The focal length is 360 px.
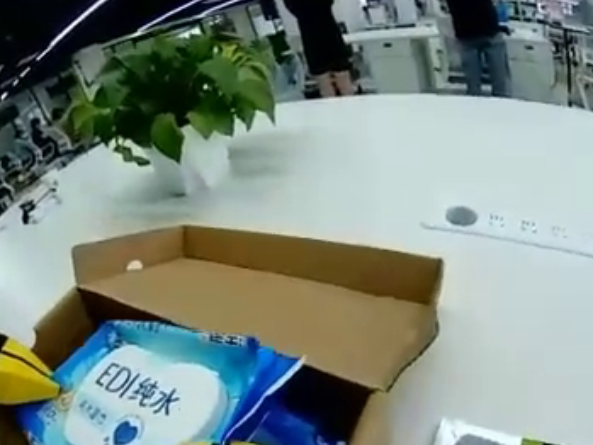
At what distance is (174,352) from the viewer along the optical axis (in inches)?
6.70

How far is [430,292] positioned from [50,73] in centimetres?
693.7

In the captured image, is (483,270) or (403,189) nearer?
(483,270)

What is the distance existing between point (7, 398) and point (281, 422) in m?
0.169

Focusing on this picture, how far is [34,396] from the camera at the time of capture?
15.5cm

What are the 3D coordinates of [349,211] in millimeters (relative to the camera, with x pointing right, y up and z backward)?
(69, 15, -464)

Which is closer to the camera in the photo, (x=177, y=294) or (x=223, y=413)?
(x=223, y=413)

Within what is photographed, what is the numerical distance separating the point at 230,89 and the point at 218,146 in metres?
0.145

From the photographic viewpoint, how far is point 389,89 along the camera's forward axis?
9.510 feet

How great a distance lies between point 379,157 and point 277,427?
0.487 m

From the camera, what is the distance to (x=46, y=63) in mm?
4817

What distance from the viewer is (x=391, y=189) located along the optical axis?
489 millimetres

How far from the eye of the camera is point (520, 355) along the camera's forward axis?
0.760ft

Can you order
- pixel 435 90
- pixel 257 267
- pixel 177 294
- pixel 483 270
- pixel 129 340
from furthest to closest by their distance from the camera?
pixel 435 90, pixel 257 267, pixel 483 270, pixel 177 294, pixel 129 340

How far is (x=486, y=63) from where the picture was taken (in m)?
2.143

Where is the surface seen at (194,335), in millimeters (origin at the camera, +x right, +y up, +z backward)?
(-51, -57, -168)

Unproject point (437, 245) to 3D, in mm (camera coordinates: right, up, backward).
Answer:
(153, -19, -367)

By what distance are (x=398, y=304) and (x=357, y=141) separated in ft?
1.463

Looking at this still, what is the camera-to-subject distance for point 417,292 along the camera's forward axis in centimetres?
28.9

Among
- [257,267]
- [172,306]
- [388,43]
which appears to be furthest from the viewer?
[388,43]

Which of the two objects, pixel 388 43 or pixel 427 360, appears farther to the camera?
pixel 388 43

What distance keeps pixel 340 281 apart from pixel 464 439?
179 millimetres

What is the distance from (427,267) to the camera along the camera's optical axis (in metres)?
0.285
